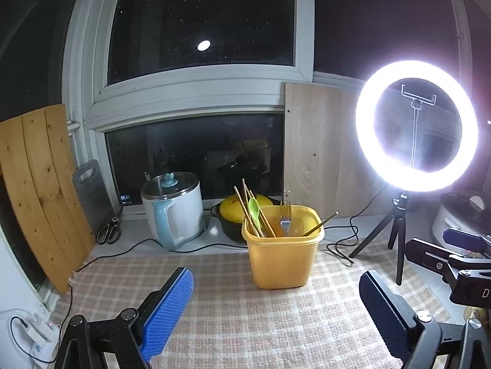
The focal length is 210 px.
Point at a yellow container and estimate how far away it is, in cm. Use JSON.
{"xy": [282, 262], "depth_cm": 37.0}
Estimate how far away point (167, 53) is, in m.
0.416
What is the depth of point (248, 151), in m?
0.653
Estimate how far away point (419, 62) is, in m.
0.237
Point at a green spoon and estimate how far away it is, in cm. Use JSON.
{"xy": [253, 205], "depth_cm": 40.8}
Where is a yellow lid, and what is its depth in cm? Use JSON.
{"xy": [230, 208], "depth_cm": 52.0}
